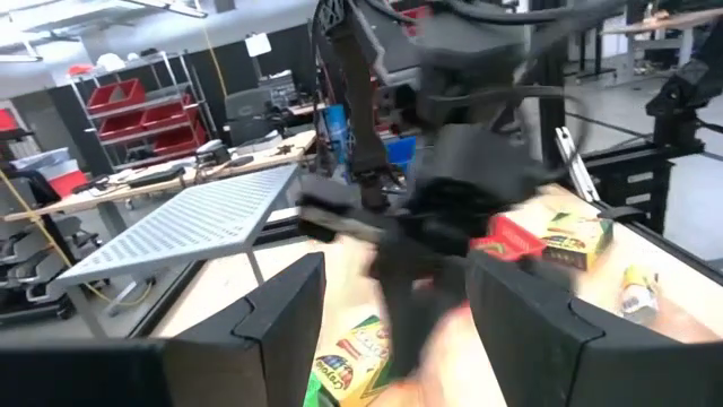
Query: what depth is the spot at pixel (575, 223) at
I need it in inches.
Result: It's 20.3 inches away.
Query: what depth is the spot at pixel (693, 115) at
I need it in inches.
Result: It's 27.0 inches away.
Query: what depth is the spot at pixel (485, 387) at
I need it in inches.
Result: It's 13.3 inches away.
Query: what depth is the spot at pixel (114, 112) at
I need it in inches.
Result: It's 155.2 inches away.
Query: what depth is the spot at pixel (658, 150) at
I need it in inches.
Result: It's 28.0 inches away.
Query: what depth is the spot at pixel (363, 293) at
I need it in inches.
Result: It's 20.6 inches away.
